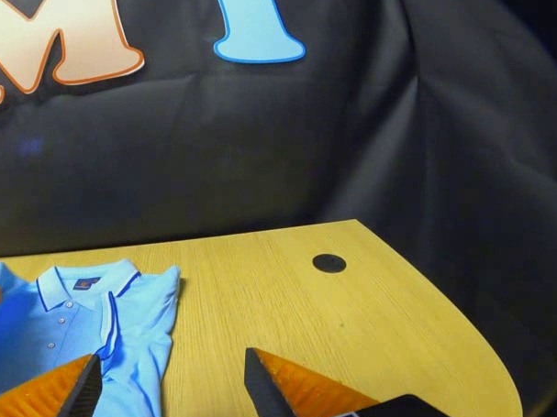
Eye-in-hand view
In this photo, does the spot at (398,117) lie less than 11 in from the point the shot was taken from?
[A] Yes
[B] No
[B] No

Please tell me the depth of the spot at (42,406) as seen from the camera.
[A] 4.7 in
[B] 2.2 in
[B] 2.2 in

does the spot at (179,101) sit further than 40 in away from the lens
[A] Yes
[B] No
[B] No

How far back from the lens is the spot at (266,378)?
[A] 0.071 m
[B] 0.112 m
[B] 0.112 m

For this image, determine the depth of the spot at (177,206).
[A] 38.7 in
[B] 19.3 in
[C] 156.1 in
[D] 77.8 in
[B] 19.3 in

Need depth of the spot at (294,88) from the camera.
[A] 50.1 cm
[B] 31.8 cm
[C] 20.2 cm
[A] 50.1 cm

